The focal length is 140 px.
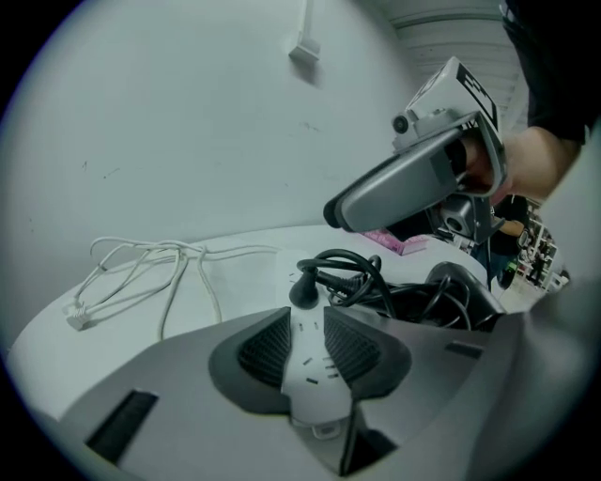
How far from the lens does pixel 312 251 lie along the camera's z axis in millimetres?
301

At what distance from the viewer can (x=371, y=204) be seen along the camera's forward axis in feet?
0.248

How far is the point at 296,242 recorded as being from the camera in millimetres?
336

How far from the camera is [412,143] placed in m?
0.099

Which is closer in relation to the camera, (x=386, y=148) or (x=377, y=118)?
(x=377, y=118)

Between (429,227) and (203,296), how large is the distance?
0.882 feet

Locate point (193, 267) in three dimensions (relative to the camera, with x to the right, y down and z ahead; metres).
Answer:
(-0.184, 0.048, 0.206)

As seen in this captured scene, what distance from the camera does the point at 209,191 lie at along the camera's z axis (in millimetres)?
281

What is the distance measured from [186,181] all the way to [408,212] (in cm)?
37.1

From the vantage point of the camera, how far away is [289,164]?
377 mm

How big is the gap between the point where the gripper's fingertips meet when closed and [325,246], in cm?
22.6

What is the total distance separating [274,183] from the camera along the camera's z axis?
0.371 m

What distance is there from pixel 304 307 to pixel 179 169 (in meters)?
0.348

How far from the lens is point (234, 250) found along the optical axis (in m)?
0.272

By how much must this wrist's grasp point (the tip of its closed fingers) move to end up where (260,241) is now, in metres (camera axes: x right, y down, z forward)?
(-0.104, -0.047, 0.213)

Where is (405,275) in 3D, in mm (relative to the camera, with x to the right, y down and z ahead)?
(199, 70, 234)

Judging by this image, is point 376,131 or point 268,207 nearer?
point 268,207

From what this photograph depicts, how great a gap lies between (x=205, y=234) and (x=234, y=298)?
0.730ft

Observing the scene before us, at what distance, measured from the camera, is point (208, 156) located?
25.2 cm

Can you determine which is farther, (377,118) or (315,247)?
(377,118)

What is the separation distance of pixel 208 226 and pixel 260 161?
20.9 cm

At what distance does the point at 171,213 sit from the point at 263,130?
29.3 centimetres

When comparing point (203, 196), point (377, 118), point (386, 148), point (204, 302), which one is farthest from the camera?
point (386, 148)

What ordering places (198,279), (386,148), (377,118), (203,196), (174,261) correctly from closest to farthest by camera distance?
(198,279)
(174,261)
(203,196)
(377,118)
(386,148)

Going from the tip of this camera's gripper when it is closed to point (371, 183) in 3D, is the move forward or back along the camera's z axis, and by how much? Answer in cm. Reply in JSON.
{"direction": "back", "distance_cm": 3.7}

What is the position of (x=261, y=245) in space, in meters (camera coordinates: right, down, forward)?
(-0.086, 0.014, 0.296)

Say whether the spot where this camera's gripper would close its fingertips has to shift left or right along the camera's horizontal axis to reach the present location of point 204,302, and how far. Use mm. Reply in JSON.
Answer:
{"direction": "left", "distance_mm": 130}
